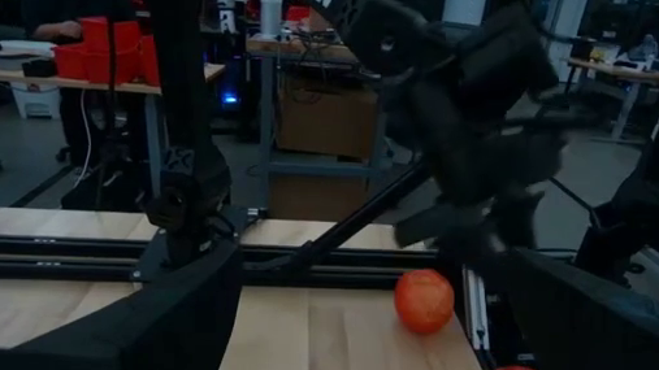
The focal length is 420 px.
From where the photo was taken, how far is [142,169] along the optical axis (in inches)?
96.49

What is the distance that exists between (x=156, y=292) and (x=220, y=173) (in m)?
0.46

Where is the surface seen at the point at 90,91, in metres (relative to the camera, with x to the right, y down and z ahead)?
(-1.203, -0.470, 2.156)

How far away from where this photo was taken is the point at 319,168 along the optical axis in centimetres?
219.3

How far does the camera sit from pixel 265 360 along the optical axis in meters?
0.46

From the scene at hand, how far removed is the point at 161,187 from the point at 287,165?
1.69 metres

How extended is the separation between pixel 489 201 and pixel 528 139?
59mm

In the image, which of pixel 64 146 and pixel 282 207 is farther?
pixel 64 146

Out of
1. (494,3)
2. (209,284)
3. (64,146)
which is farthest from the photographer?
(64,146)

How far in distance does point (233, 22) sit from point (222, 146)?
1444 mm

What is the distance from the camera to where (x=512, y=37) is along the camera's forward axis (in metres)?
0.34

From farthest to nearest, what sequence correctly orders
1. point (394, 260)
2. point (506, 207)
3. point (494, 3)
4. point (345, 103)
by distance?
point (345, 103)
point (394, 260)
point (494, 3)
point (506, 207)

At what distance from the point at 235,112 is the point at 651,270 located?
2993 mm

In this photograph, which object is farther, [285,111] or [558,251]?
[285,111]

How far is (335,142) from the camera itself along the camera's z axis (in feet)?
7.45

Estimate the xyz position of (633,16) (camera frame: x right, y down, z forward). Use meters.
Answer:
(3.367, -1.871, 4.544)

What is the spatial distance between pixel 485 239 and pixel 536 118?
0.11 metres

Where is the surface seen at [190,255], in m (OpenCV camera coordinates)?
(-0.179, 0.091, 0.547)

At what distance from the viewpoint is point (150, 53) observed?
189.1 cm

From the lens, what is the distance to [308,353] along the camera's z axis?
470mm

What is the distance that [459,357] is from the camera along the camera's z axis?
1.575ft

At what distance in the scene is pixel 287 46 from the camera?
1.94m

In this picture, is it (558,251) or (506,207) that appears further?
(558,251)
